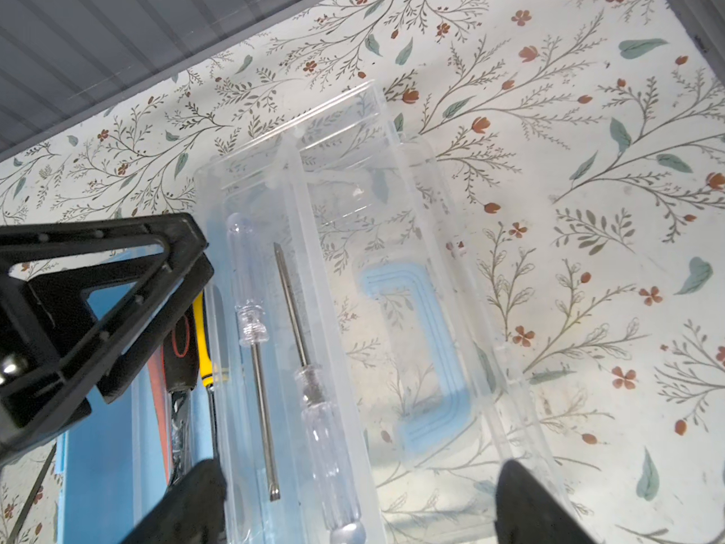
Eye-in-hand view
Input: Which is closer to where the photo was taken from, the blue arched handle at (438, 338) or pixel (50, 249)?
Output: Pixel (50, 249)
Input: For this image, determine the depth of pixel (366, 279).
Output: 31.9 centimetres
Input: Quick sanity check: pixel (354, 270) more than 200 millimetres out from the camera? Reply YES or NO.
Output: YES
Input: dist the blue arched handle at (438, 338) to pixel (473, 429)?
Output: 6.3 centimetres
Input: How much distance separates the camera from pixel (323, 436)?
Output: 17.4 centimetres
